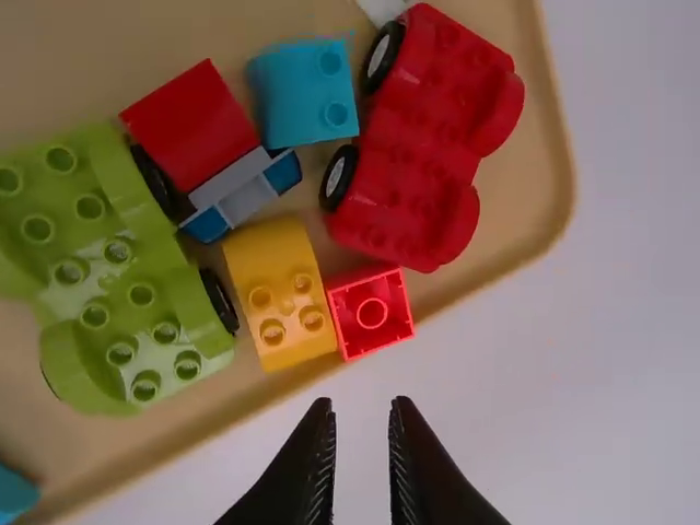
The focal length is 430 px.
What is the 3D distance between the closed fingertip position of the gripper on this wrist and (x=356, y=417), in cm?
12.3

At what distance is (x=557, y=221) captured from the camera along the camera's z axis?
8.47 inches

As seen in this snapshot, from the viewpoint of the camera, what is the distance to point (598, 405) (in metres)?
0.263

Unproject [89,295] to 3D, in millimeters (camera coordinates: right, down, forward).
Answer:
(-90, 10, 142)

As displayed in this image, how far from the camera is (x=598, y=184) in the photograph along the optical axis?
0.227 meters

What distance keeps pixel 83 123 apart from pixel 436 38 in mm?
130

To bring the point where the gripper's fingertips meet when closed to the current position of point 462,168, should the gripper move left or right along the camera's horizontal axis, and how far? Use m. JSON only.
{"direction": "right", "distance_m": 0.041}

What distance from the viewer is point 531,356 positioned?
237 mm

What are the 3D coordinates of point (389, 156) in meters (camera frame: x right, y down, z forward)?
(0.011, -0.041, 0.160)

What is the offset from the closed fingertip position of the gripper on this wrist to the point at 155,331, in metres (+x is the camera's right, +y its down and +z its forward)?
(-0.071, -0.012, 0.053)

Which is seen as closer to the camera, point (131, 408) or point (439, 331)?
point (131, 408)

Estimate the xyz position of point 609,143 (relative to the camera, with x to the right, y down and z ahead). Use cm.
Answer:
(13.2, -6.5, 22.3)

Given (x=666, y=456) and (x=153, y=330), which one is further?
(x=666, y=456)

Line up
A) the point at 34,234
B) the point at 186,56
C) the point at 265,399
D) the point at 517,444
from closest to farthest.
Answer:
the point at 34,234 < the point at 186,56 < the point at 265,399 < the point at 517,444

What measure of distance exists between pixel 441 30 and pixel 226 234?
0.111 meters

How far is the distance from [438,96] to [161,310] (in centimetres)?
12.8

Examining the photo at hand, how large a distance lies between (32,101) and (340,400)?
170 millimetres

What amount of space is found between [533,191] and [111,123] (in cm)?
18.5

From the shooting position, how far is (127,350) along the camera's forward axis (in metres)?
0.149

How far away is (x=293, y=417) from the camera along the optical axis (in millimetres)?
201

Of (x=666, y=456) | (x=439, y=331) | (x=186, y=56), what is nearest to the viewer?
(x=186, y=56)

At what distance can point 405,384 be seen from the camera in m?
0.216

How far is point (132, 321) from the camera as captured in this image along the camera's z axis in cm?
14.7

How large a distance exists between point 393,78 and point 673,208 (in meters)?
0.198

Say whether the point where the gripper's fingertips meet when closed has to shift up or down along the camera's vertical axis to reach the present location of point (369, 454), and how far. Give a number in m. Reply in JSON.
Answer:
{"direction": "down", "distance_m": 0.062}

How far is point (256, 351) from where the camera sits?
0.185 meters

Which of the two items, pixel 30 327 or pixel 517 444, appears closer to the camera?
pixel 30 327
